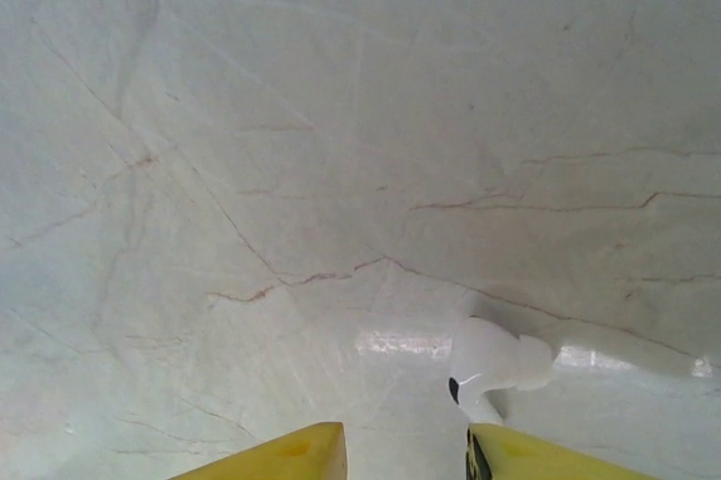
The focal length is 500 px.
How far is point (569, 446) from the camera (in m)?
0.12
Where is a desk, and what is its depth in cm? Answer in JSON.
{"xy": [252, 148], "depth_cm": 13.2}
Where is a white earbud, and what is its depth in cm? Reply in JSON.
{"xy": [496, 364], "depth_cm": 10.5}
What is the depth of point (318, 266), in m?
0.14
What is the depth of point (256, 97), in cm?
12.6
